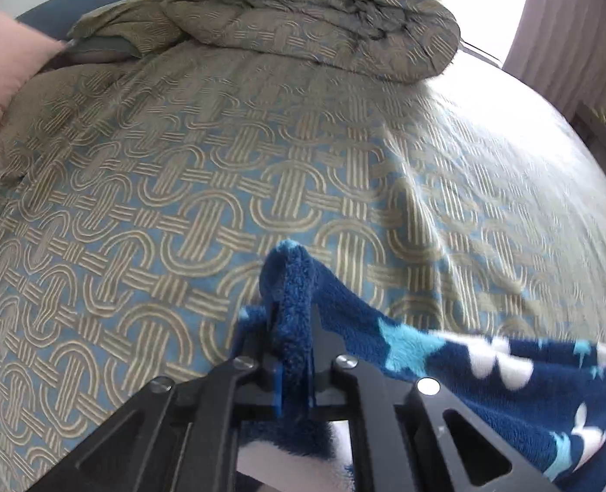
As for the patterned bedspread at pixel (174, 213) and the point at (492, 132), the farther away is the point at (492, 132).
In camera coordinates, the pants at pixel (500, 387) has a depth of 12.8 cm.
The point at (467, 124) has a depth from the camera of 36.4 cm.
The straight-line distance between the pants at pixel (500, 387) and the patterned bedspread at pixel (174, 213) is 29.6 cm.
